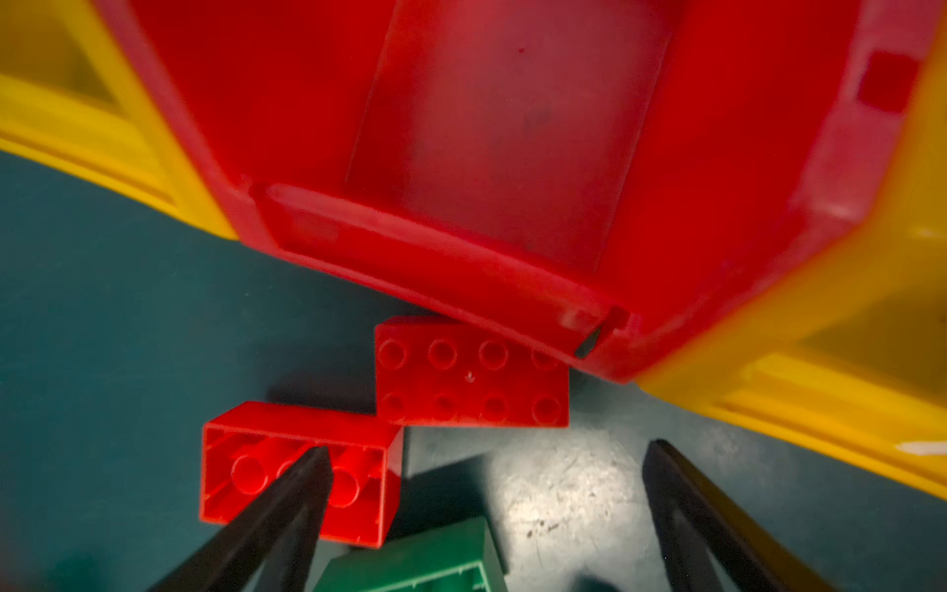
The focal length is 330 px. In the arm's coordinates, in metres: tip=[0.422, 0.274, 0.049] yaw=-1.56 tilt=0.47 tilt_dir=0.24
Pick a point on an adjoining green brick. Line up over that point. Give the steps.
Adjoining green brick: at (445, 560)
Spot straight below the gripper: (479, 415)
Offset right in the image ≈ -0.010 m
Offset up in the image ≈ -0.038 m
Image right, in the arm's axes = (cos(yaw), sin(yaw)) = (cos(-1.56), sin(-1.56)) = (0.011, -1.000)
Image up, in the arm's axes = (-sin(yaw), cos(yaw)) = (1.000, 0.011)
Move = offset right * image right + offset up * image up = -0.010 * (0.011, -1.000) + (-0.038) * (1.000, 0.011) = (-0.038, 0.010) m
New position = tip + move = (0.422, 0.274) + (-0.038, 0.010) = (0.384, 0.284) m
Distance to move = sqrt((-0.038)^2 + 0.010^2) = 0.039 m
Lined up before the move (within 0.02 m)? 0.039 >= 0.02, so no
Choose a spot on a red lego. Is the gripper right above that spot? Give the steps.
Red lego: at (452, 375)
Spot straight below the gripper: (479, 415)
Offset right in the image ≈ -0.007 m
Offset up in the image ≈ 0.021 m
Image right, in the arm's axes = (cos(yaw), sin(yaw)) = (cos(-1.56), sin(-1.56)) = (0.011, -1.000)
Image up, in the arm's axes = (-sin(yaw), cos(yaw)) = (1.000, 0.011)
Move = offset right * image right + offset up * image up = -0.007 * (0.011, -1.000) + 0.021 * (1.000, 0.011) = (0.021, 0.007) m
New position = tip + move = (0.422, 0.274) + (0.021, 0.007) = (0.443, 0.281) m
Distance to move = sqrt(0.021^2 + 0.007^2) = 0.022 m
Lined up (within 0.02 m)? 0.022 >= 0.02, so no
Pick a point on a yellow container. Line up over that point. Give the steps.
Yellow container: at (833, 399)
Spot straight below the gripper: (479, 415)
Offset right in the image ≈ 0.083 m
Offset up in the image ≈ 0.024 m
Image right, in the arm's axes = (cos(yaw), sin(yaw)) = (cos(-1.56), sin(-1.56)) = (0.011, -1.000)
Image up, in the arm's axes = (-sin(yaw), cos(yaw)) = (1.000, 0.011)
Move = offset right * image right + offset up * image up = 0.083 * (0.011, -1.000) + 0.024 * (1.000, 0.011) = (0.025, -0.083) m
New position = tip + move = (0.422, 0.274) + (0.025, -0.083) = (0.447, 0.191) m
Distance to move = sqrt(0.025^2 + (-0.083)^2) = 0.087 m
Lined up before the move (within 0.02 m)? 0.087 >= 0.02, so no
